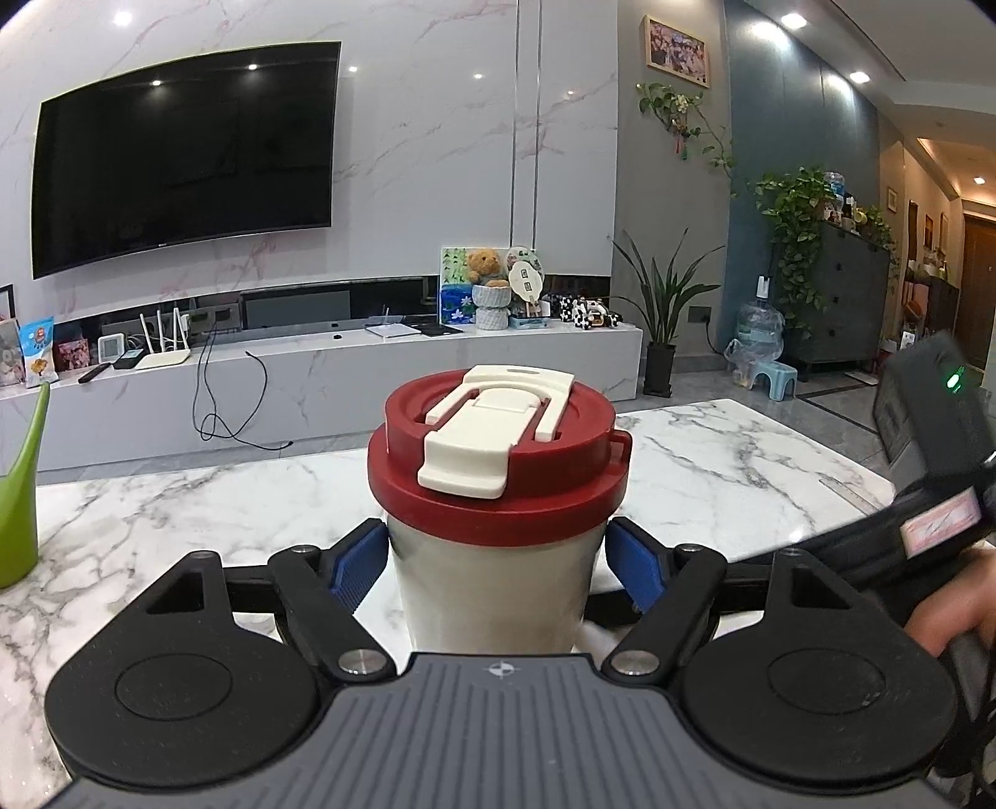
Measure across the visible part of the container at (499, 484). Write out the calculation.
True size ≈ 5.6 cm
Opposite edges: (385, 510), (614, 510)
Size in the image = 614 - 385 = 229 px
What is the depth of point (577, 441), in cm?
10.6
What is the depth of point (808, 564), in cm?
8.1
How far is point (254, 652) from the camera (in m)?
0.057
